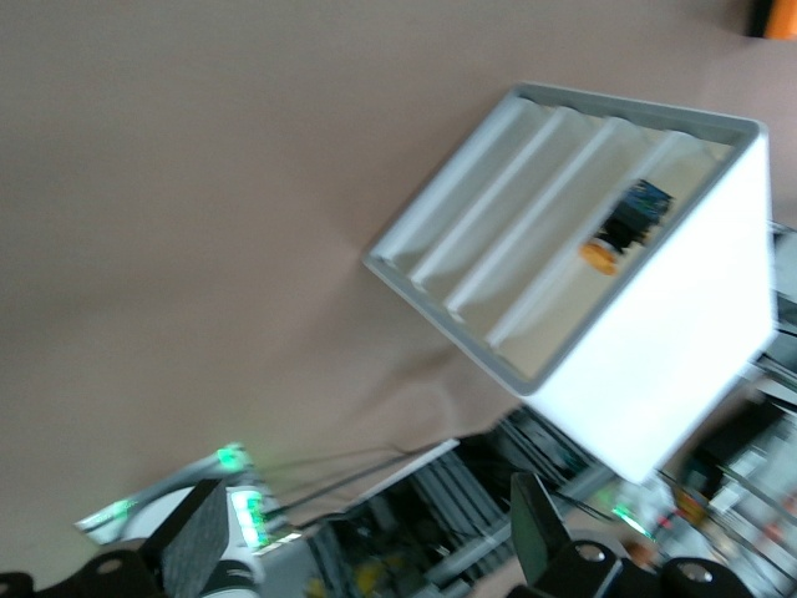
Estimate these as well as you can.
[request] will need to grip the drawer located at column 553, row 223, how wide is it
[reply] Roughly 278 mm.
[request] how long is the thing, the drawer located at column 553, row 223
[reply] I'd say 417 mm.
[request] I want to know how far the drawer located at column 553, row 223 is from the camera.
[reply] Around 479 mm.
